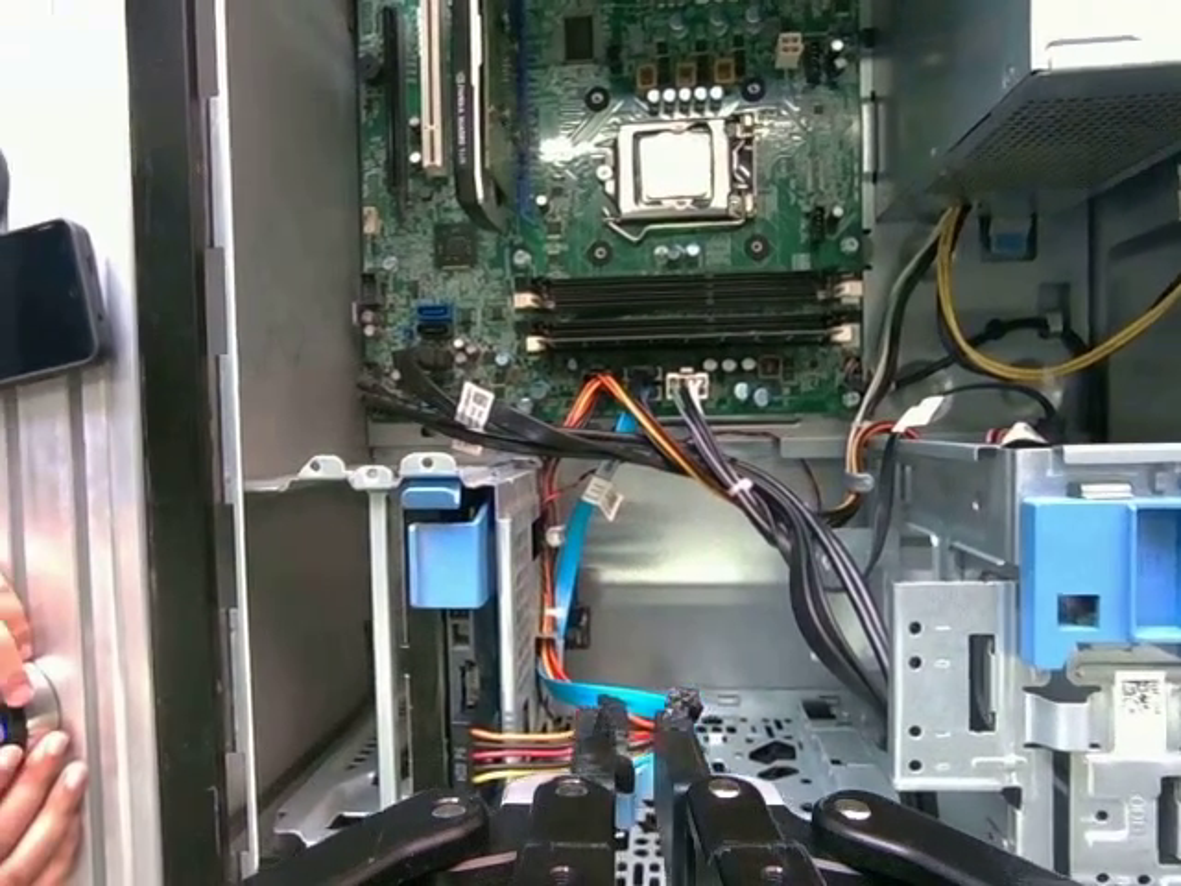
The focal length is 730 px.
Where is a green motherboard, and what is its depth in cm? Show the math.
Position in the image: (613, 185)
Endpoints: (364, 209), (860, 209)
Size in the image = 860 - 364 = 496 px
Real size ≈ 24.1 cm
Depth = focal length × real size / size in the image = 730 × 24.1 / 496 = 35.5 cm
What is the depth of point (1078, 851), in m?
0.207
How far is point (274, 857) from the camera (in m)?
0.221
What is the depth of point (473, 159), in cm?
29.1
